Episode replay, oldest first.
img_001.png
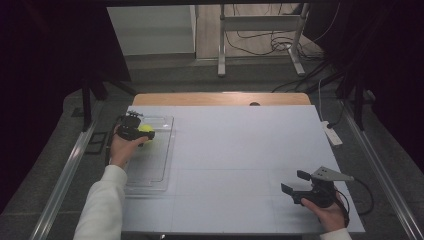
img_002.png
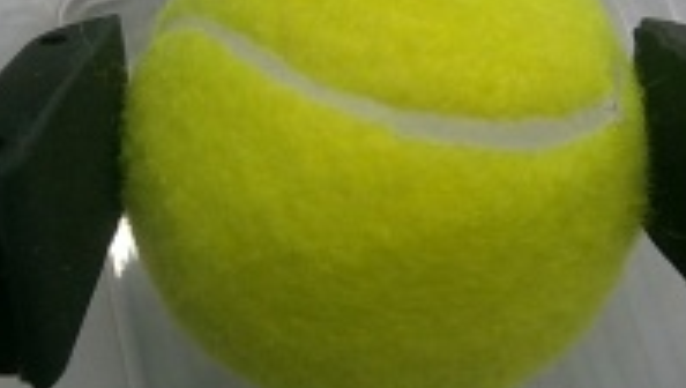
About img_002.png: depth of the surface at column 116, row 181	9.7 cm
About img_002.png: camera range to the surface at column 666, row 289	13.6 cm
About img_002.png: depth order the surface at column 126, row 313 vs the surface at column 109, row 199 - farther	the surface at column 126, row 313
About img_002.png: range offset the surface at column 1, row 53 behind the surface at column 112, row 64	5.3 cm
